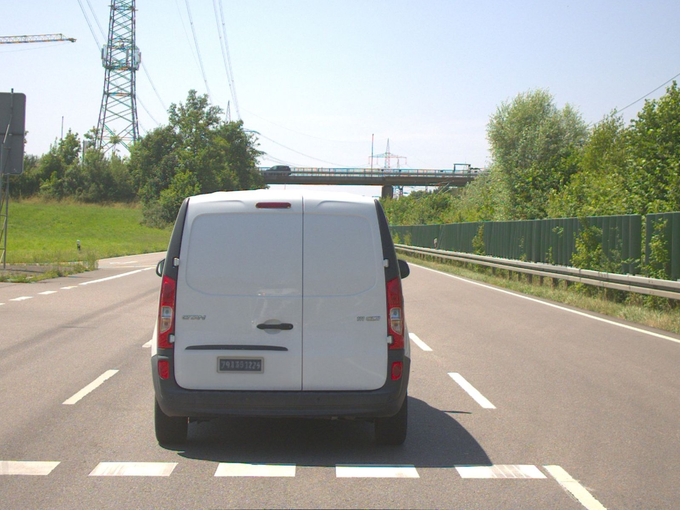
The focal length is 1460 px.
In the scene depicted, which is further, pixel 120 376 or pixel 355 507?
pixel 120 376

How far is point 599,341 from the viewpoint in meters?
20.5

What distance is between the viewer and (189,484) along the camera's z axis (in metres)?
8.79

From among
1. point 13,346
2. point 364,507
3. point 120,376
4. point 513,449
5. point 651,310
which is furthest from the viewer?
point 651,310

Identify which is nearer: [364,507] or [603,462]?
[364,507]

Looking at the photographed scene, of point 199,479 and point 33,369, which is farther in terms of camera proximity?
point 33,369

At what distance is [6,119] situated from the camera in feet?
148

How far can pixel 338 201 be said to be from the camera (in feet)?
31.3

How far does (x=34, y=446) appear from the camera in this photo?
393 inches

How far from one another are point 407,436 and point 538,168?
50119 millimetres

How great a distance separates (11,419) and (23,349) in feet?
20.8

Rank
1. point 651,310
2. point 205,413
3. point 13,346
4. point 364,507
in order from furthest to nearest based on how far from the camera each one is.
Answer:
point 651,310
point 13,346
point 205,413
point 364,507

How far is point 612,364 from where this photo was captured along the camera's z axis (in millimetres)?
16907

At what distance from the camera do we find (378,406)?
9396mm

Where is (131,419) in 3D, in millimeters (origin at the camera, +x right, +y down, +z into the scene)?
(-1630, 1275, 11361)

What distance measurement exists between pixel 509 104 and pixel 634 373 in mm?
46194

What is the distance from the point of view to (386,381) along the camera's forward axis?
31.1ft

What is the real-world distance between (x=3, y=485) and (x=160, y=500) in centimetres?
113

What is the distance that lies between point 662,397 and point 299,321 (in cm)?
535

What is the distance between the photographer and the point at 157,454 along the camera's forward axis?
9763 mm

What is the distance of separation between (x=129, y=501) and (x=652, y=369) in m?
9.27

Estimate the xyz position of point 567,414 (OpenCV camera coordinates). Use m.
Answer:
(1.89, 1.32, 12.14)

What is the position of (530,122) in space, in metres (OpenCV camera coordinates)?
(7.87, -5.43, 60.27)
